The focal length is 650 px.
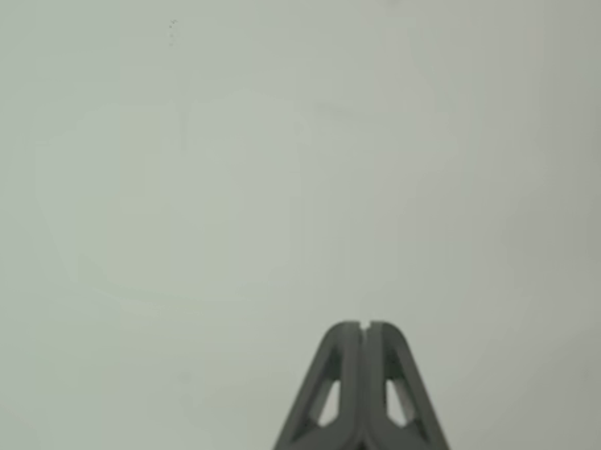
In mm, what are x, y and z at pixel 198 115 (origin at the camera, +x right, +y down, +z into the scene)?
(-85, -90, 561)

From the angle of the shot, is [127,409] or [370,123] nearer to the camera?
[370,123]

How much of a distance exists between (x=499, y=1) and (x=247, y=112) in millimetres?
223

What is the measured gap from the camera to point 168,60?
0.546 metres

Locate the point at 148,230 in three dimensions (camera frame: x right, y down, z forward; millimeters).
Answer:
(-137, 6, 597)

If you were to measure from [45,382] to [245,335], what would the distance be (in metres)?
0.208

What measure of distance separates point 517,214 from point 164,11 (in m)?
0.342

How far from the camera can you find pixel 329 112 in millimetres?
555

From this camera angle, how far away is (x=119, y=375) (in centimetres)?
65.0

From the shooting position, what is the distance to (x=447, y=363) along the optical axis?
2.079 ft

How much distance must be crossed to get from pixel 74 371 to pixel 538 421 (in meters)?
0.485

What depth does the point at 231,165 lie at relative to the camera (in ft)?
1.881

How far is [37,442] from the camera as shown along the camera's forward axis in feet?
2.239

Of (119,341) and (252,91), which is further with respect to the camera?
(119,341)

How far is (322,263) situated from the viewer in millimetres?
601

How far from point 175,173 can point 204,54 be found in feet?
0.338

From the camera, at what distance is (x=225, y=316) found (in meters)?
0.623

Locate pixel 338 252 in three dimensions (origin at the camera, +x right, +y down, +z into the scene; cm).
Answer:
(3.3, 2.6, 59.7)

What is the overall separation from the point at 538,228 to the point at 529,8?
19.1 cm

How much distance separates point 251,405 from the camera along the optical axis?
0.658m
